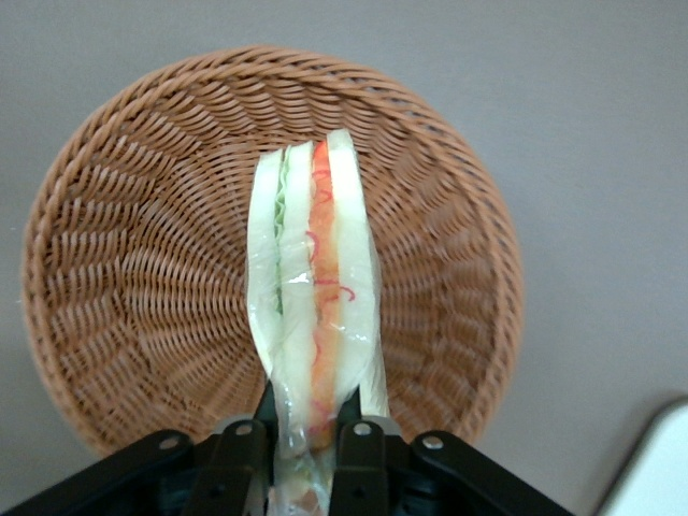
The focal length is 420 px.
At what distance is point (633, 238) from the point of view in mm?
289

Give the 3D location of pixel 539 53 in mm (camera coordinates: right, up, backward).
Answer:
(124, 136, -267)

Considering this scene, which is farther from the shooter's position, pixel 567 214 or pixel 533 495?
pixel 567 214

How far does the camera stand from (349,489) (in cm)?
8.7

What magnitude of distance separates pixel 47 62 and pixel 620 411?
0.472 m

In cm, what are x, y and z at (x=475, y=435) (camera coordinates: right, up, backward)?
(7.8, -10.4, -25.2)

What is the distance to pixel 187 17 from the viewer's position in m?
0.265

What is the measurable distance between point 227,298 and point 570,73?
27.1 cm

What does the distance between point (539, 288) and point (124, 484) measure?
27.8 centimetres

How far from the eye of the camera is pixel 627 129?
27.6 cm

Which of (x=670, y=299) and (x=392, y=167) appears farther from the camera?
(x=670, y=299)

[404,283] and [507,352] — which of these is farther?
[404,283]

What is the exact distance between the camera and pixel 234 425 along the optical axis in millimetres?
119

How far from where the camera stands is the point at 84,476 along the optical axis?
9.7 centimetres

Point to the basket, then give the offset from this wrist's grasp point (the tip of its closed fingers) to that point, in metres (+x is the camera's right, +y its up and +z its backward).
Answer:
(119, 280), offset (-0.143, 0.041, -0.120)

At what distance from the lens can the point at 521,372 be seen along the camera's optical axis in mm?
308

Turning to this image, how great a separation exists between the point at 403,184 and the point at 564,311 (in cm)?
15.1

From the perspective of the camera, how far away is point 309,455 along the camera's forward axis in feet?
0.427
